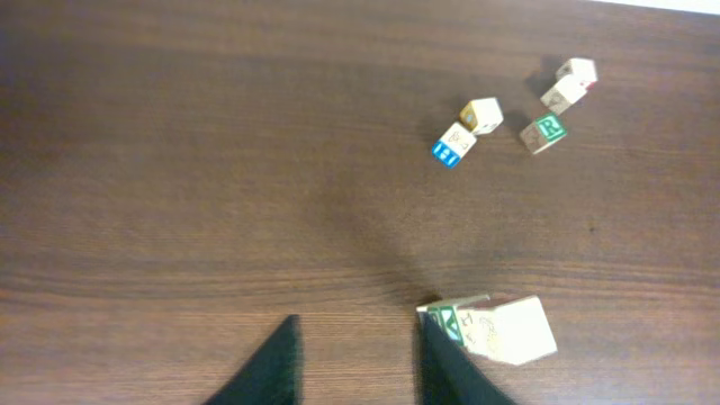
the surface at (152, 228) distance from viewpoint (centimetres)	34.3
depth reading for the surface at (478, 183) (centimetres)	40.9
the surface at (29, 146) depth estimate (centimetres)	35.0
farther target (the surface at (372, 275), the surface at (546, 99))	surface at (546, 99)
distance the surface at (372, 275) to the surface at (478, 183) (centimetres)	15.9
